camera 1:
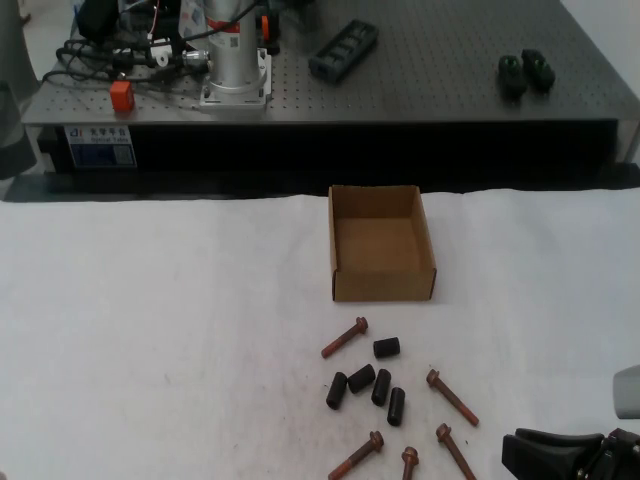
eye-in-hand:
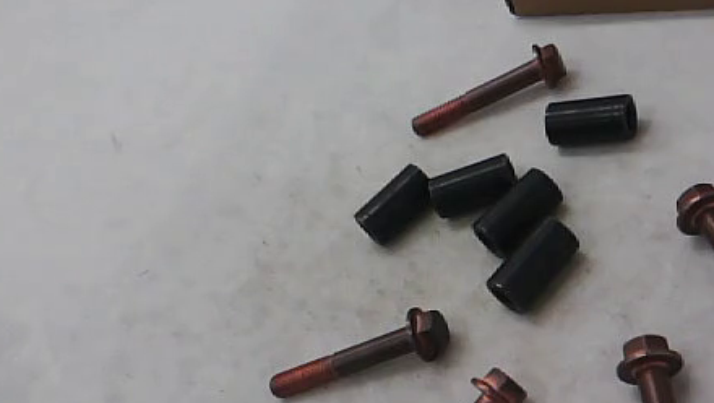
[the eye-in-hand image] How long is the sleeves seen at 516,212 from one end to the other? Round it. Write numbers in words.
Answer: Four centimetres.
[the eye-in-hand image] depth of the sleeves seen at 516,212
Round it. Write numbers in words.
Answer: Twenty-nine centimetres.
